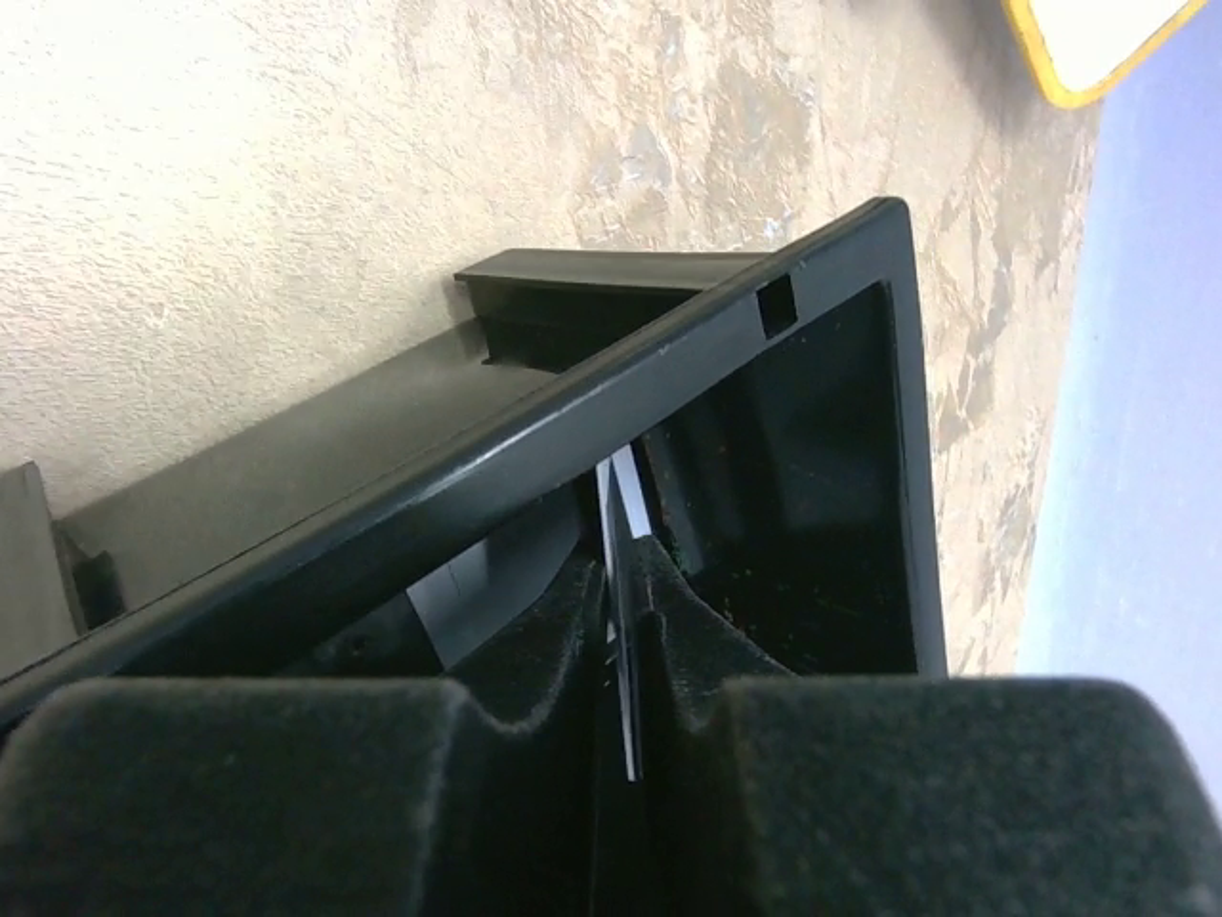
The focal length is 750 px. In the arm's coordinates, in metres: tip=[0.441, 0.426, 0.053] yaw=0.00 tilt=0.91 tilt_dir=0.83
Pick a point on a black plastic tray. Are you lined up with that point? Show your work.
Black plastic tray: pixel (575, 409)
Where the gripper would land if lowered straight down: (522, 507)
Offset right in the picture ≈ -0.044 m, after correcting for the viewing angle (in raw pixels, the point is right of the landing spot)
Offset up in the picture ≈ 0.040 m
Picture right, in the arm's axes = (cos(yaw), sin(yaw)) = (cos(0.00), sin(0.00)) = (1.000, 0.000)
Picture up, in the arm's axes = (-sin(yaw), cos(yaw)) = (0.000, 1.000)
Move = offset right · picture right + offset up · picture up = -0.044 · (1.000, 0.000) + 0.040 · (0.000, 1.000) = (-0.044, 0.040) m
Target = tip + move = (0.441, 0.426) + (-0.044, 0.040) = (0.397, 0.466) m
Length of the move = √((-0.044)² + 0.040²) = 0.059 m
Lined up (within 0.02 m)? 0.059 ≥ 0.02, so no
